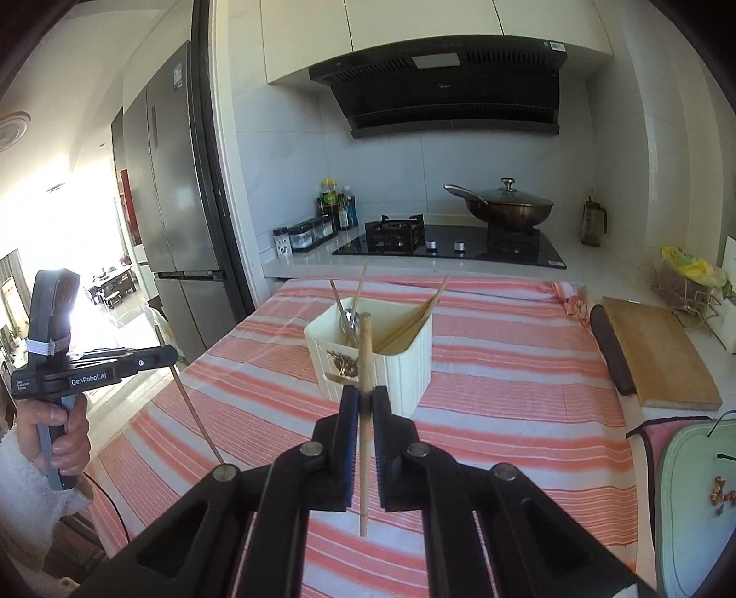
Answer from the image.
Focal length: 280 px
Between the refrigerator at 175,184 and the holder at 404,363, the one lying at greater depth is the refrigerator.
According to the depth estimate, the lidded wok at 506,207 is 70 centimetres from the camera.
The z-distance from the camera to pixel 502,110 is 74 centimetres.
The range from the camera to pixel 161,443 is 36 centimetres.
